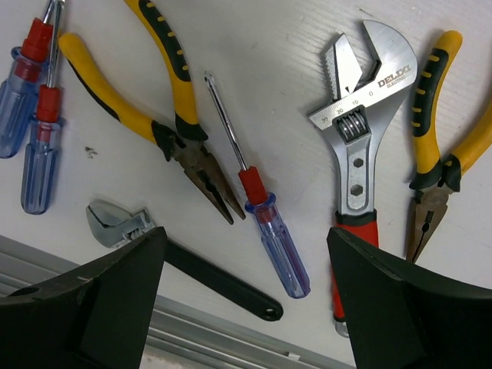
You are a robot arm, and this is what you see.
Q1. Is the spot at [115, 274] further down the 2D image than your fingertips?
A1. Yes.

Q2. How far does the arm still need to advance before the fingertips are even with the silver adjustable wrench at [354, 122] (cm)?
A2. Around 7.4 cm to go.

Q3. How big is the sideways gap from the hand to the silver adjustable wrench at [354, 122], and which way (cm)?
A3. I'd say 6.9 cm to the right.

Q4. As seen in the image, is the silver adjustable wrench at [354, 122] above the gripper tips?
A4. Yes.

